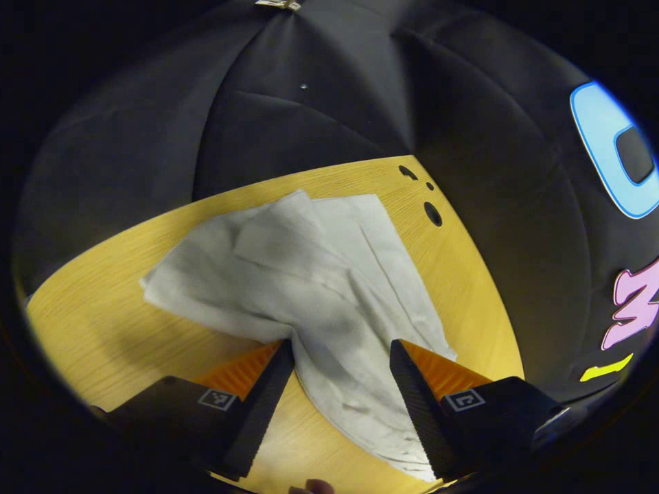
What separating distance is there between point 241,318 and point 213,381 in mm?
54

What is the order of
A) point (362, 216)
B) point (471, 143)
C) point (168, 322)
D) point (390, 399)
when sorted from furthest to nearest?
point (471, 143)
point (362, 216)
point (390, 399)
point (168, 322)

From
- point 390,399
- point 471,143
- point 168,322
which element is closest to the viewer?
point 168,322

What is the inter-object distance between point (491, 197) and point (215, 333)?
51.7cm

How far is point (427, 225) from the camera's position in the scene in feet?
1.102

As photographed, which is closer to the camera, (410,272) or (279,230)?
(279,230)

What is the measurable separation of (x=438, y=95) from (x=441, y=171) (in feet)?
0.671

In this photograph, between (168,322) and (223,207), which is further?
(223,207)

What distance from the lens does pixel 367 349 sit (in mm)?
159

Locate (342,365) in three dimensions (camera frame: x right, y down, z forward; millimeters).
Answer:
(8, 100, 142)

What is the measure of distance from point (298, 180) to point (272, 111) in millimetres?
309

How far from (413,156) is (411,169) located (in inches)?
3.55

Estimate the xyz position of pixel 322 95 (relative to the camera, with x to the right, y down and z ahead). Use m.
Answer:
(-0.021, -0.356, 0.351)

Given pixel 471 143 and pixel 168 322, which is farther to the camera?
pixel 471 143

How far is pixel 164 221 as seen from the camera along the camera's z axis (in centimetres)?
12.3

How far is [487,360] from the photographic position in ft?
0.961

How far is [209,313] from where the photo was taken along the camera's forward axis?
4.52 inches

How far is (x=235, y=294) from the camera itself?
0.131m

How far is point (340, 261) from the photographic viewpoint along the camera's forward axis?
18.2cm

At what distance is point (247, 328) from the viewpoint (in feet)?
0.405

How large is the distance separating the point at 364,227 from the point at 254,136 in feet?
1.198

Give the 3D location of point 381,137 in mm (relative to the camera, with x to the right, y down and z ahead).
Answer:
(113, -282, 430)

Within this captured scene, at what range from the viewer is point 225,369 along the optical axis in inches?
3.44
